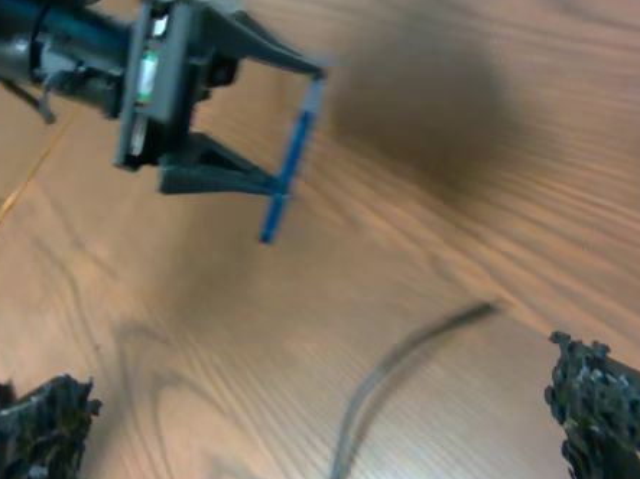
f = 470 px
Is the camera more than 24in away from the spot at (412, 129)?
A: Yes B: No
B
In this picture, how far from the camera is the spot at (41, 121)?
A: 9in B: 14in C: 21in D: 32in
D
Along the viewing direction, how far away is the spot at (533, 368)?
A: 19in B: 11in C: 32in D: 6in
B
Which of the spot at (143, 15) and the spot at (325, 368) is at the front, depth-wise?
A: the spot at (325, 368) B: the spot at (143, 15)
B
